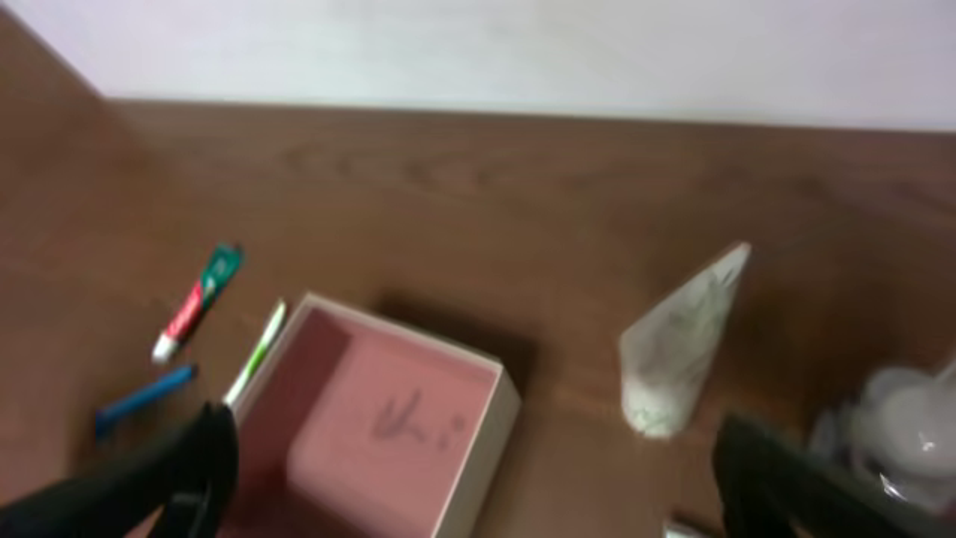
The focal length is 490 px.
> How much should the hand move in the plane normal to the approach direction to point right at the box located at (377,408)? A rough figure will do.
It's 9 cm to the left and 23 cm down.
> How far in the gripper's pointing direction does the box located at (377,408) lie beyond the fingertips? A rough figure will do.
Approximately 28 cm.
